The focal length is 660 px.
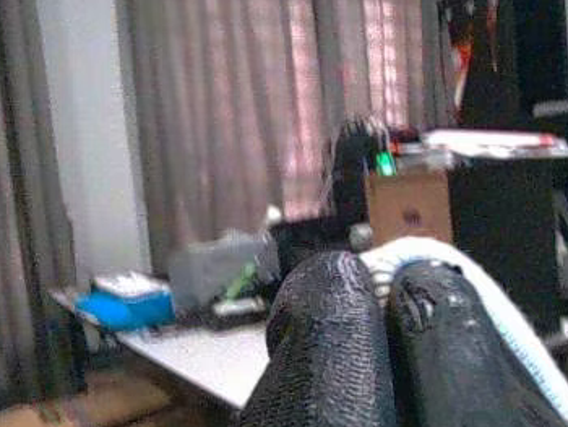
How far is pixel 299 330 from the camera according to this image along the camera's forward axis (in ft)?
0.246

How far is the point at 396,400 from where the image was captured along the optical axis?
0.071 meters

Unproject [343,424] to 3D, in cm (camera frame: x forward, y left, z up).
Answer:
(6.1, -0.6, -2.0)

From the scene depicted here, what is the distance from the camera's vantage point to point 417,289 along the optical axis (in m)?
0.082

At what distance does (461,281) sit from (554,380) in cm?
1.8

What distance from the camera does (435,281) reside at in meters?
0.084

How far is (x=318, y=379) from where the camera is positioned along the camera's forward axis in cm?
6.6

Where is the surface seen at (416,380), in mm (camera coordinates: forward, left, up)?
(68, -14, -17)

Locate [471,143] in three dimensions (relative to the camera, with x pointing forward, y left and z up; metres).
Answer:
(1.126, -0.325, 0.120)

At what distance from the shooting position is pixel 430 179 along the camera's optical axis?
3.570ft

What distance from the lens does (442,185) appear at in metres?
1.068

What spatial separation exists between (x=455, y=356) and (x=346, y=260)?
0.026m

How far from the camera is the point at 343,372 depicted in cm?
6.7

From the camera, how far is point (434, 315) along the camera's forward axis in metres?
0.076
